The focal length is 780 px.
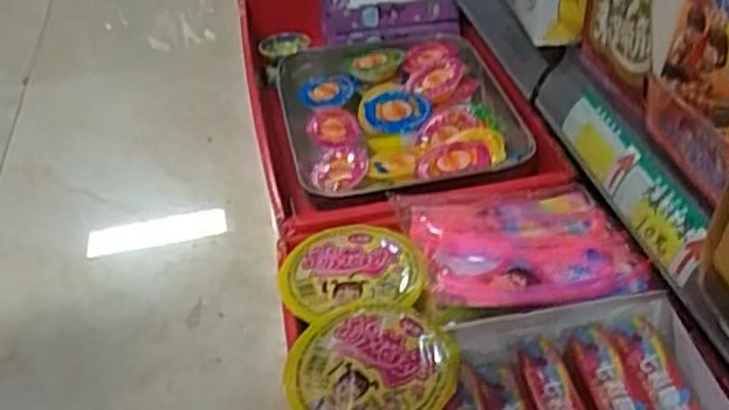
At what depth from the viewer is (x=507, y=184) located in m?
0.580

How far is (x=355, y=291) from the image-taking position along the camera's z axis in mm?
497

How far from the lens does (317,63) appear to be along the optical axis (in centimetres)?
78.7

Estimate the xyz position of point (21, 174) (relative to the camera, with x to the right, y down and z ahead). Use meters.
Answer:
(-0.377, -0.033, 0.860)

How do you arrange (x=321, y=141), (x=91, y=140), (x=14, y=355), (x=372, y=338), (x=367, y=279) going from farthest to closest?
(x=91, y=140), (x=321, y=141), (x=14, y=355), (x=367, y=279), (x=372, y=338)

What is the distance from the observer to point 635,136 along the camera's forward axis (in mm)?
485

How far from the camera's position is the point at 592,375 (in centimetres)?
44.1

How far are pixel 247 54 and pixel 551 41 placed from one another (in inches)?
15.73

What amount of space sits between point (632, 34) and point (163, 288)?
436 mm

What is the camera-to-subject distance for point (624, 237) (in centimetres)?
50.8

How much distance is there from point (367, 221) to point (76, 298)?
0.290 m

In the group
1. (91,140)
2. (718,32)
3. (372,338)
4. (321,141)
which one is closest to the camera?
(718,32)

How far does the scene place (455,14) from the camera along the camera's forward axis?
0.783 metres

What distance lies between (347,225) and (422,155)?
161 mm

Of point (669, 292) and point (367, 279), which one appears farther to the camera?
point (367, 279)

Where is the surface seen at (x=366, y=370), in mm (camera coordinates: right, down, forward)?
(1, 90, 422)

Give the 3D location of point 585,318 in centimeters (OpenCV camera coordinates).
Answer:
(13.3, 6.8, 46.4)

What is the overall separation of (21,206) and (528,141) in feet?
1.693

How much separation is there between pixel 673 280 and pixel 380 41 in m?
0.455

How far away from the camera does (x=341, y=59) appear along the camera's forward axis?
79.2cm

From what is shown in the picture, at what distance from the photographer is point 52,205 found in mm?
812

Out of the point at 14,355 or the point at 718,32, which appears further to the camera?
the point at 14,355

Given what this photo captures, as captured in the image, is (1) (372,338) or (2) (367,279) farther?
(2) (367,279)
